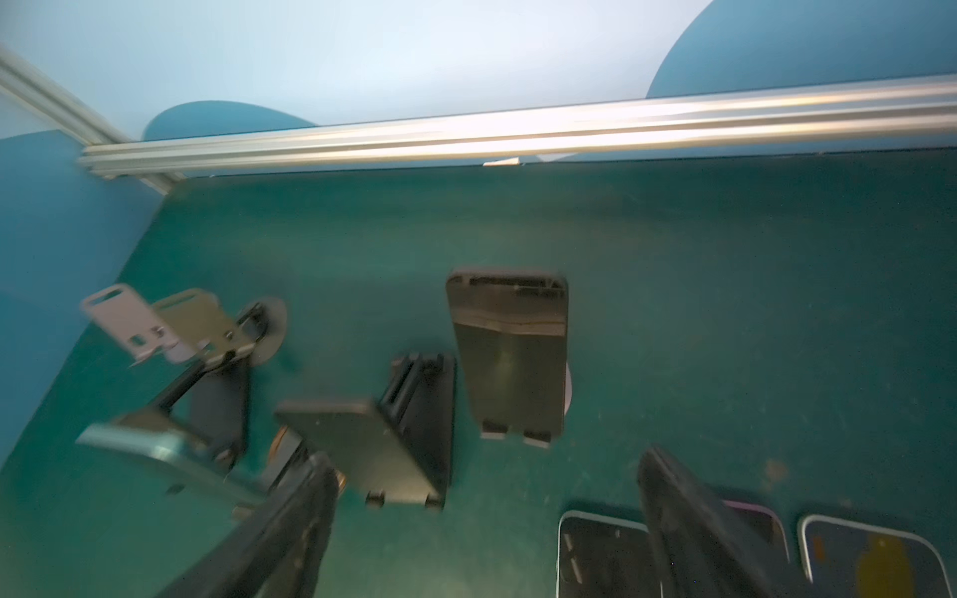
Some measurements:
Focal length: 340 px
### Straight-line distance, gripper fingertips to the folding stand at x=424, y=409? [millimeters]
~243 millimeters

